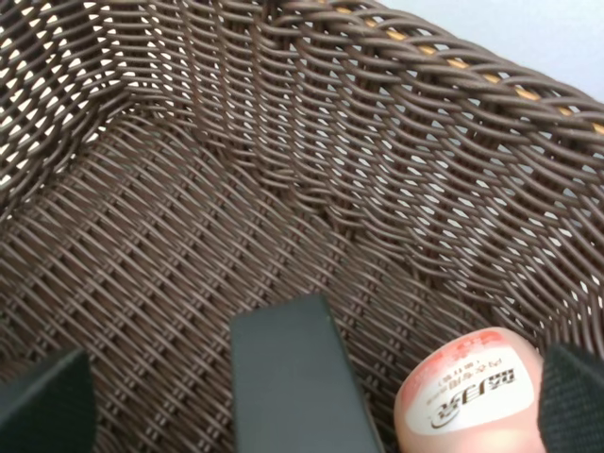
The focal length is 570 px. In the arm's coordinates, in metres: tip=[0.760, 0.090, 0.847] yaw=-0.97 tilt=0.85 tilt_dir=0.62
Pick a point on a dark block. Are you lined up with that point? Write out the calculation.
Dark block: pixel (298, 396)
Spot straight below the gripper: (322, 394)
Gap right in the picture: about -0.006 m
Gap up in the picture: about -0.001 m
Picture right, in the arm's axes = (cos(yaw), sin(yaw)) = (cos(-0.97), sin(-0.97)) = (0.565, -0.825)
Picture up, in the arm's axes = (-sin(yaw), cos(yaw)) = (0.825, 0.565)
Move = gap right * picture right + gap up * picture up = -0.006 * (0.565, -0.825) + (-0.001) * (0.825, 0.565) = (-0.004, 0.004) m
Goal = tip + move = (0.760, 0.090) + (-0.004, 0.004) = (0.756, 0.094) m
Length of the move = sqrt((-0.004)^2 + 0.004^2) = 0.006 m
Lined up (within 0.02 m)? 0.006 < 0.02, so yes
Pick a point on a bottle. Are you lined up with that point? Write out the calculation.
Bottle: pixel (468, 400)
Spot straight below the gripper: (322, 394)
Gap right in the picture: about 0.042 m
Gap up in the picture: about 0.003 m
Picture right, in the arm's axes = (cos(yaw), sin(yaw)) = (cos(-0.97), sin(-0.97)) = (0.565, -0.825)
Picture up, in the arm's axes = (-sin(yaw), cos(yaw)) = (0.825, 0.565)
Move = gap right * picture right + gap up * picture up = 0.042 * (0.565, -0.825) + 0.003 * (0.825, 0.565) = (0.026, -0.033) m
Goal = tip + move = (0.760, 0.090) + (0.026, -0.033) = (0.786, 0.057) m
Length of the move = sqrt(0.026^2 + (-0.033)^2) = 0.042 m
Lined up (within 0.02 m)? 0.042 >= 0.02, so no
